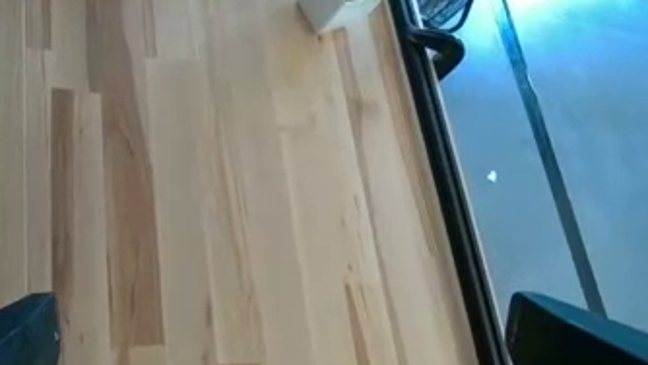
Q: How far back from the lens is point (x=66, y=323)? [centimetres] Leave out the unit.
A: 45.9
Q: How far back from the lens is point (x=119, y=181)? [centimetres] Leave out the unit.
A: 53.0
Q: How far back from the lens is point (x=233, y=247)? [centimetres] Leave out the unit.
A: 56.0
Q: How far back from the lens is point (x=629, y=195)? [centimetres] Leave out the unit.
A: 245.0
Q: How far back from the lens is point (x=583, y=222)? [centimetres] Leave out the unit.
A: 225.2
